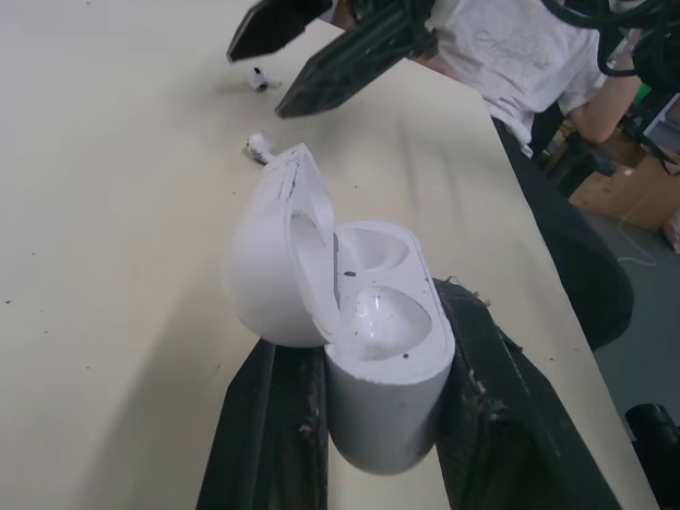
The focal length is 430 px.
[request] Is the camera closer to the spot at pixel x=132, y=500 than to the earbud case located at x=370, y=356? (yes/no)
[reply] no
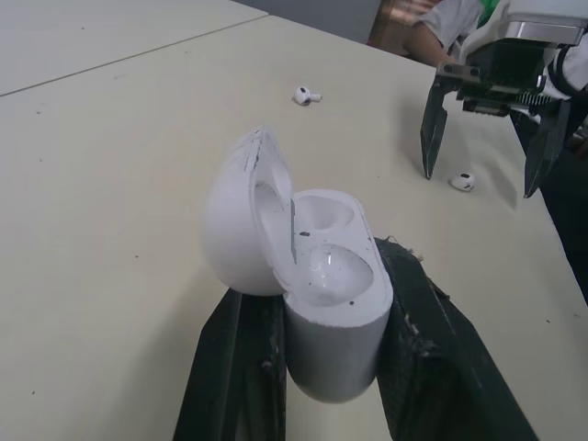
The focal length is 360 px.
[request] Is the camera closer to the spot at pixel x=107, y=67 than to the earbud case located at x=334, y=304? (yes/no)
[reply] no
